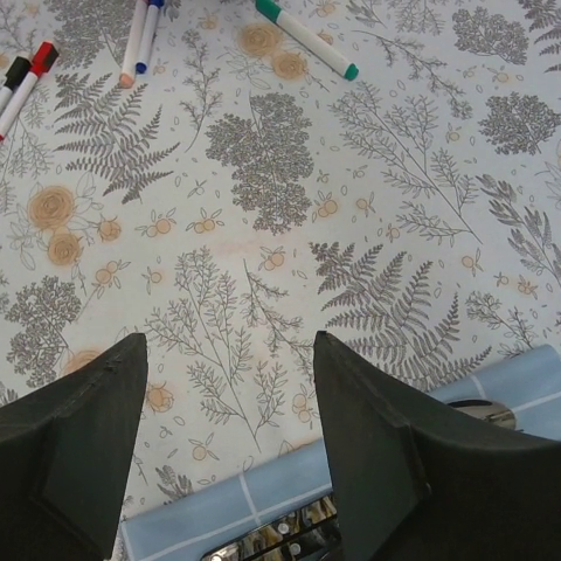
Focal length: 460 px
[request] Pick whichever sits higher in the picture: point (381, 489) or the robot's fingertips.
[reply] The robot's fingertips
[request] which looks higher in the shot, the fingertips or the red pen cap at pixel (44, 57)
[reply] The red pen cap at pixel (44, 57)
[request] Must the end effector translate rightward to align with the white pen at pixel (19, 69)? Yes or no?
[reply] No
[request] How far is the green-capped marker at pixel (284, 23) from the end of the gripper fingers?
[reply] About 36.7cm
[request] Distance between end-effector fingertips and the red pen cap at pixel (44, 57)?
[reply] About 38.8cm
